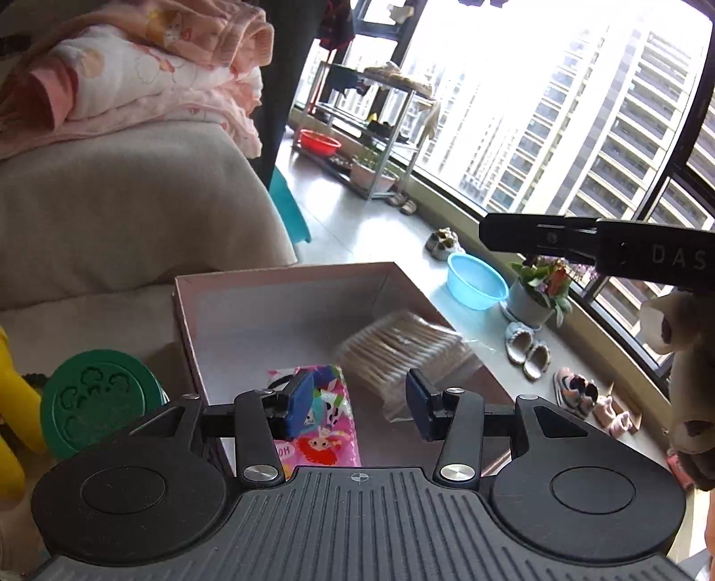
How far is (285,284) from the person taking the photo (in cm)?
25.2

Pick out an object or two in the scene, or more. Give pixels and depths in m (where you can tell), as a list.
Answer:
- blue basin [476, 279]
- potted plant [543, 286]: 1.407 m
- green lid [96, 398]: 0.106 m
- pink cartoon-print pack [329, 425]: 0.202 m
- shallow pink-rimmed box [286, 273]: 0.246 m

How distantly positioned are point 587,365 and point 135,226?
1964 mm

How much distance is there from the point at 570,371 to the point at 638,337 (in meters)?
0.66

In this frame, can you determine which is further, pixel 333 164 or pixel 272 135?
pixel 333 164

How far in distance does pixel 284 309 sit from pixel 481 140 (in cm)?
212.6

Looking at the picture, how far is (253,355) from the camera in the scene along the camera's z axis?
0.25 m

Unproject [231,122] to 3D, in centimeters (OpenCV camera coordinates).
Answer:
(-13.3, -18.0, 30.0)

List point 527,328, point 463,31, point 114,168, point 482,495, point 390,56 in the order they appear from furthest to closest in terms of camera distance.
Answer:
point 390,56 > point 463,31 > point 527,328 > point 114,168 > point 482,495

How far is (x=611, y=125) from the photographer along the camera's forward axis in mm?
1345

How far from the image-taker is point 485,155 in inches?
76.39

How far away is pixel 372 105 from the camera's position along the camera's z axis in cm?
230.4

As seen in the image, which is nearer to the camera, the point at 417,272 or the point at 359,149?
the point at 417,272

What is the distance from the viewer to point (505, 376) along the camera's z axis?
1.23 meters

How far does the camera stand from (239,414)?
8.3cm

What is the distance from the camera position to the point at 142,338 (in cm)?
22.4

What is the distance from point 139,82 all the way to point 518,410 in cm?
30.5

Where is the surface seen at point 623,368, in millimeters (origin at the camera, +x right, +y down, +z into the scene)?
(1460, 405, 1374)
